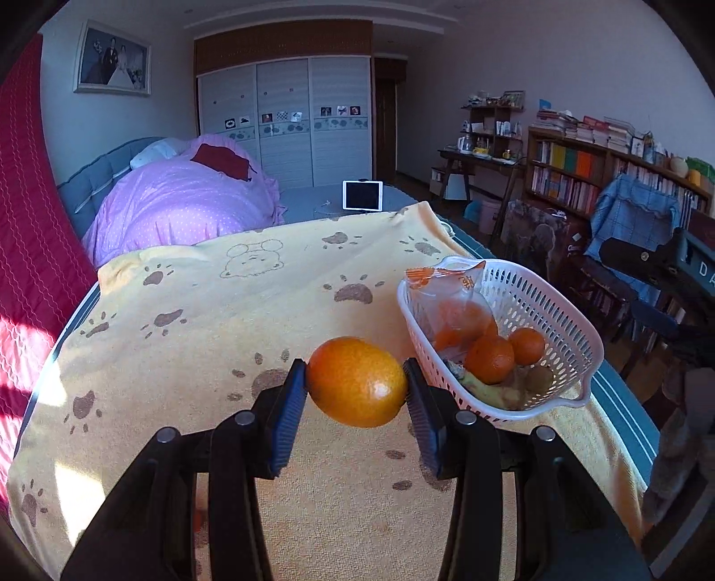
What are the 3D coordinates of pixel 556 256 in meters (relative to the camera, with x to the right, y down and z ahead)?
(1.291, -0.246, 1.411)

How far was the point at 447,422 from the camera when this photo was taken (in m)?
0.079

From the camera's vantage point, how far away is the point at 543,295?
0.770 ft

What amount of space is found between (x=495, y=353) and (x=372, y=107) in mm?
3897

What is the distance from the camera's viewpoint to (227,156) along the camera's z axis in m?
1.619

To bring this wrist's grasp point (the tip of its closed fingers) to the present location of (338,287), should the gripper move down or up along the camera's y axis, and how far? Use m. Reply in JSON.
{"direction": "up", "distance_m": 0.044}

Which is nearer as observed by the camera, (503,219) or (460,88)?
(503,219)

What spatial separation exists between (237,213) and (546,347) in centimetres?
109.2

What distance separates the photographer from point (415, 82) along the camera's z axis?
3.658m

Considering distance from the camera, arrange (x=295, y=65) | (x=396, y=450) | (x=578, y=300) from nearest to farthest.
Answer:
(x=396, y=450) < (x=578, y=300) < (x=295, y=65)

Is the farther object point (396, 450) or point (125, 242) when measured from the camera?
point (125, 242)

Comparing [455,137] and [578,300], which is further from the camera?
[455,137]

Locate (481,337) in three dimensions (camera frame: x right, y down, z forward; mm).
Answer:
(102, 34, 203)

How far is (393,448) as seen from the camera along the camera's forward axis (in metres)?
0.183

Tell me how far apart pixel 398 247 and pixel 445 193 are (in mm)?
3078

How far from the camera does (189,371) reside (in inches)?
9.06

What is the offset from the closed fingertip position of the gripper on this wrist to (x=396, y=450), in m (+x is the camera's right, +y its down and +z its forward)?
(0.031, 0.082, 0.051)

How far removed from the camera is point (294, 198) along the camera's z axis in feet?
7.058

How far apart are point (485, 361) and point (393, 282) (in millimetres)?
181

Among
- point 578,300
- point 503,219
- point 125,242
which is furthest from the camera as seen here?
point 503,219

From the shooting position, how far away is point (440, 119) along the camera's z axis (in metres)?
3.236

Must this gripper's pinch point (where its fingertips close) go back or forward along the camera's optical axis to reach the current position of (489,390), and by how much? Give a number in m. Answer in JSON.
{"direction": "forward", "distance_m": 0.031}

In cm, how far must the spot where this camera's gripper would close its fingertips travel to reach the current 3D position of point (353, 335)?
14.8

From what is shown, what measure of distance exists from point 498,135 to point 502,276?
8.958 feet

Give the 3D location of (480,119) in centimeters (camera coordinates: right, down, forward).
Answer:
(142.9, -200.8, 243.3)

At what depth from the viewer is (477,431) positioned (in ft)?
0.231

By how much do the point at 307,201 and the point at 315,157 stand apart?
1.721 meters
